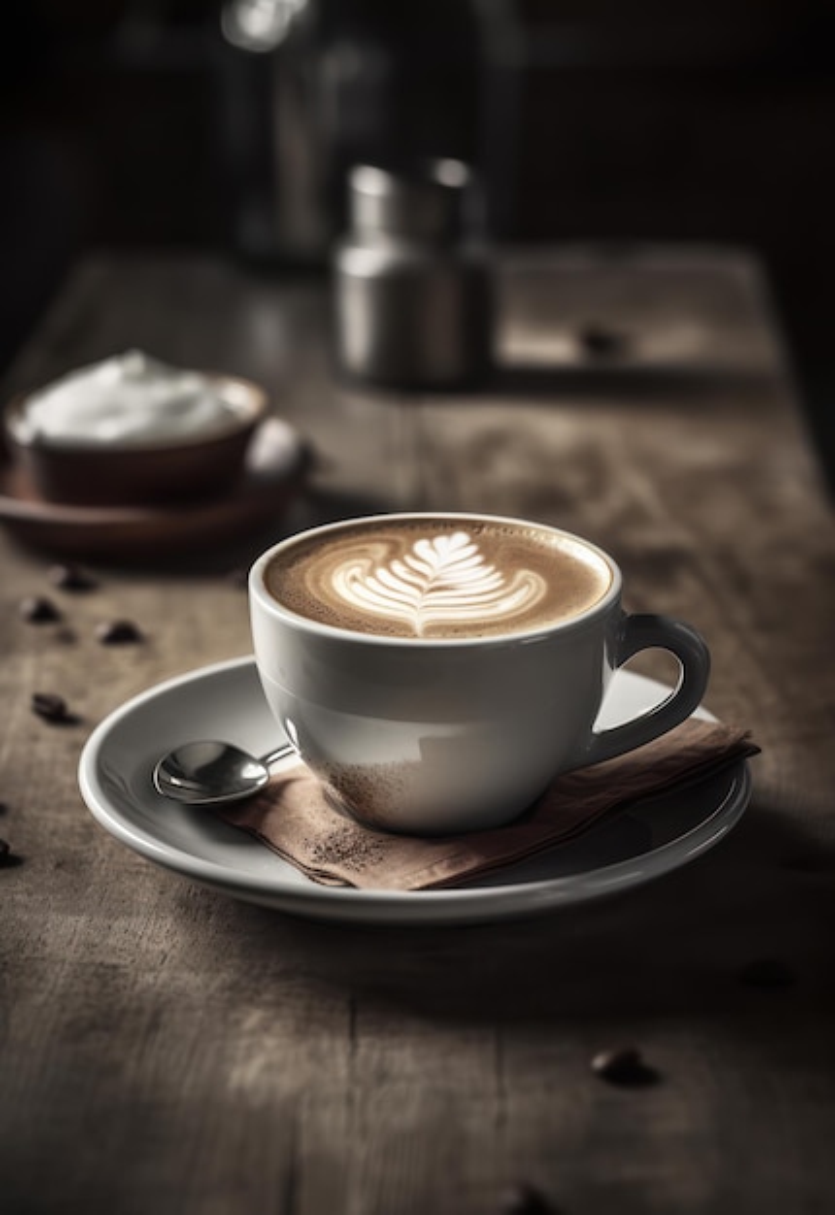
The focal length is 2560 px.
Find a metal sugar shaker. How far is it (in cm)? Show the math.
Pixel: (412, 280)
Endpoints: (406, 171), (420, 387)
Size in the image = √((420 - 406)² + (387 - 171)²) = 216 px
Physical size ≈ 9.5 cm
Depth = focal length × physical size / size in the image = 2560 × 9.5 / 216 = 112.6 cm
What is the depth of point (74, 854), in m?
0.651
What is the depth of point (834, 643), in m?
0.801
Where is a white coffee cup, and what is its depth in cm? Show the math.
Pixel: (459, 680)
Endpoints: (257, 664), (707, 676)
Size in the image = √((707 - 257)² + (676 - 664)²) = 450 px
Physical size ≈ 10.8 cm
Depth = focal length × physical size / size in the image = 2560 × 10.8 / 450 = 61.4 cm
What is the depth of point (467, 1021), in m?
0.574
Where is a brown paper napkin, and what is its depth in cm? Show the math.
Pixel: (476, 851)
Endpoints: (228, 820), (756, 750)
Size in the image = √((756 - 228)² + (820 - 750)²) = 533 px
Physical size ≈ 13.1 cm
Depth = focal length × physical size / size in the image = 2560 × 13.1 / 533 = 62.9 cm
